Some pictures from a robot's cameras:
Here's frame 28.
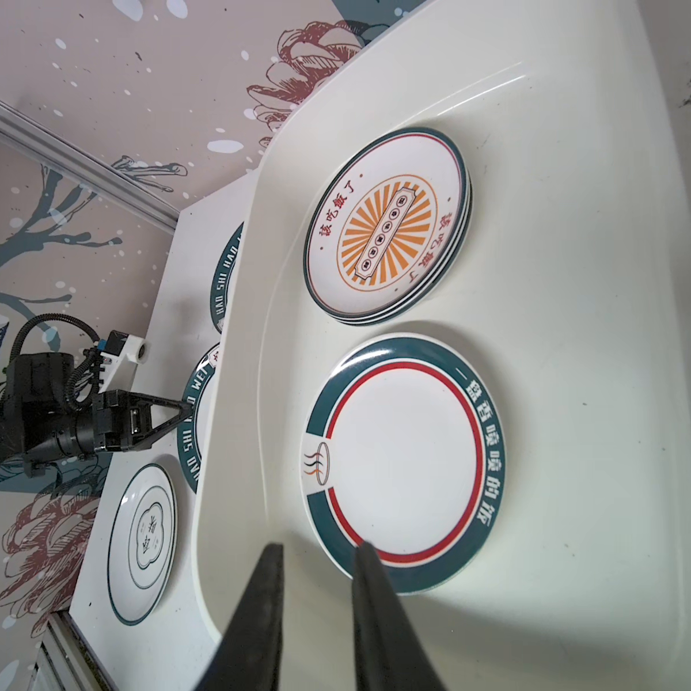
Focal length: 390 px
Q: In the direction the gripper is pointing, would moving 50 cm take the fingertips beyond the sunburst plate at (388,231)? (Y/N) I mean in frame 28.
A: Y
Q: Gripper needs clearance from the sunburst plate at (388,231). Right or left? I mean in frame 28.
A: left
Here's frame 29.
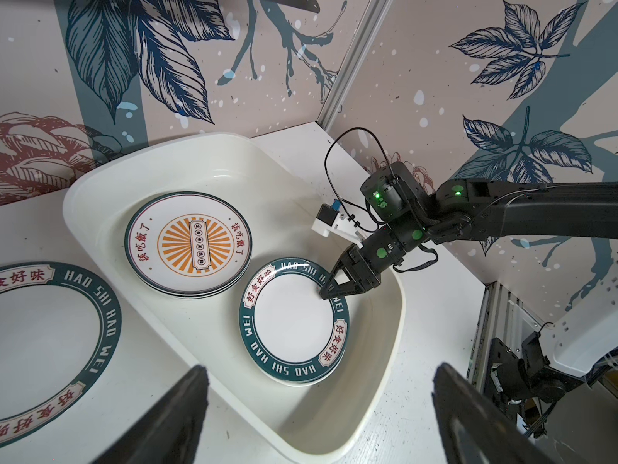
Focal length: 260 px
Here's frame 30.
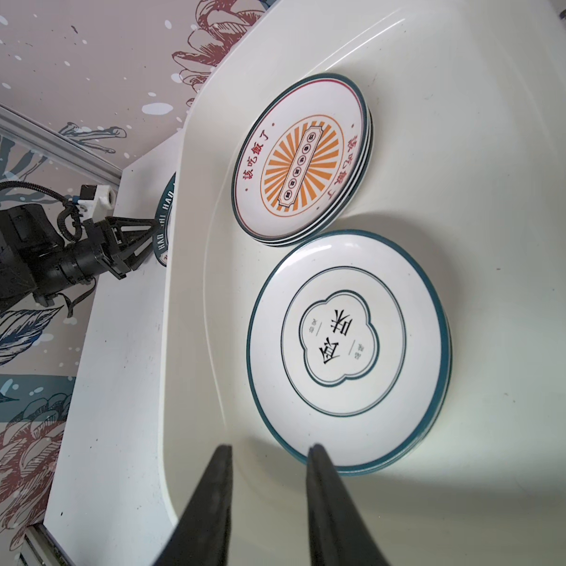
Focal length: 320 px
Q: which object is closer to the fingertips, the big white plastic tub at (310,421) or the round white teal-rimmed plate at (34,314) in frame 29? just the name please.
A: the big white plastic tub
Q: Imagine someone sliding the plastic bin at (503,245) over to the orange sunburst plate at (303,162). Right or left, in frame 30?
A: left
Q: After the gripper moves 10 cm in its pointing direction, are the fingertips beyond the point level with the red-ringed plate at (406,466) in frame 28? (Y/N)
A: N
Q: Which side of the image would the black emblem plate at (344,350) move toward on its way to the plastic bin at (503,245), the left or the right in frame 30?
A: right
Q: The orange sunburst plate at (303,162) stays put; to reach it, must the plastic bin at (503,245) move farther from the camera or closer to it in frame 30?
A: farther
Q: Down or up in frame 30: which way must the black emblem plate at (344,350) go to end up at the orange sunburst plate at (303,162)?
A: up
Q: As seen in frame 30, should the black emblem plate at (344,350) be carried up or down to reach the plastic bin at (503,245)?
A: up
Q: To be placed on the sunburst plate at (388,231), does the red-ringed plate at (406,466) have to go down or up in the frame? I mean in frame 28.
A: up
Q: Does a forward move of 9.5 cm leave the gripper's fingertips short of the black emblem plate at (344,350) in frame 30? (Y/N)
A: Y
